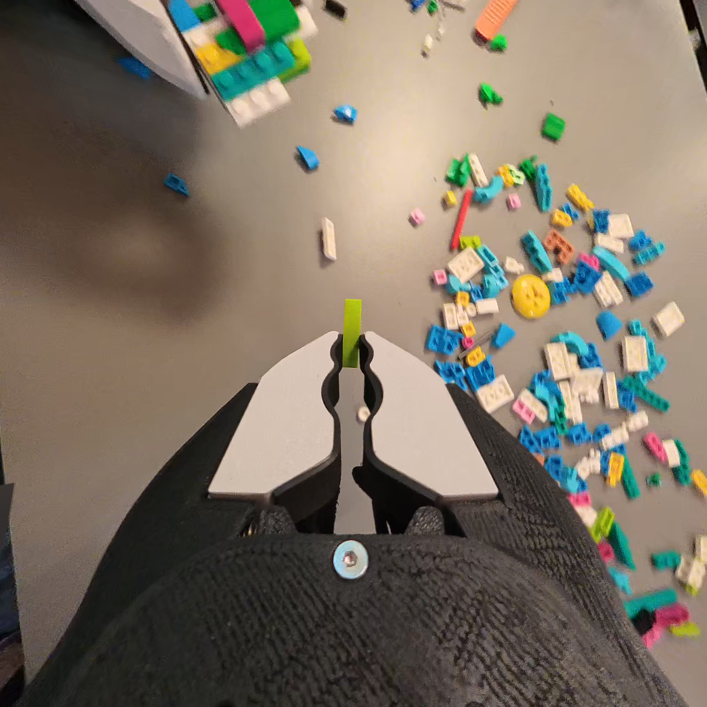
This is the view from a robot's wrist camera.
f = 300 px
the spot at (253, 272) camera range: 18 cm
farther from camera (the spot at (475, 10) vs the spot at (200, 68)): the spot at (475, 10)
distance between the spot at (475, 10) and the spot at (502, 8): 2 cm
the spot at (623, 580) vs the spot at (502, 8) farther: the spot at (502, 8)
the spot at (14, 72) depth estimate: 17 cm
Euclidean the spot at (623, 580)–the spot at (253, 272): 32 cm
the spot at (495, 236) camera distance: 22 cm
